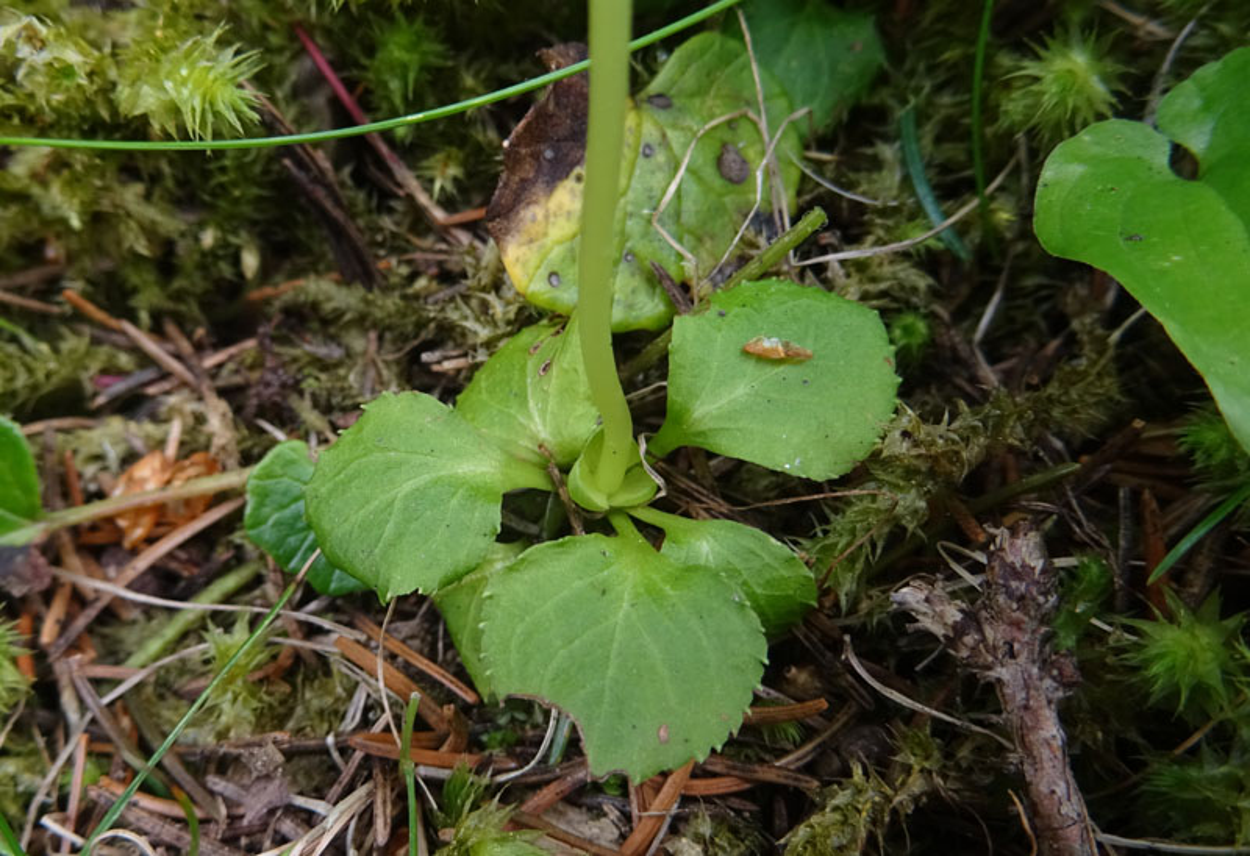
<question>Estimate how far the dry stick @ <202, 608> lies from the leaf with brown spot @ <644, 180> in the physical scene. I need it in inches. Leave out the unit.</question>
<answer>3.0</answer>
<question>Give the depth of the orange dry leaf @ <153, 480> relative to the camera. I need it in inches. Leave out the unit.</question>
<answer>6.2</answer>
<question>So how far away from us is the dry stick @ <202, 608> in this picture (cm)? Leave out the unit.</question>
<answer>15.0</answer>
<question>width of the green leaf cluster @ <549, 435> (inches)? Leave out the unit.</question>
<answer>2.1</answer>
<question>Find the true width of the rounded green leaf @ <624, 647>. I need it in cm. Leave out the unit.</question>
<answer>2.9</answer>
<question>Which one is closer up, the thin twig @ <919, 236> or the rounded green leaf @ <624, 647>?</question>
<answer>rounded green leaf</answer>
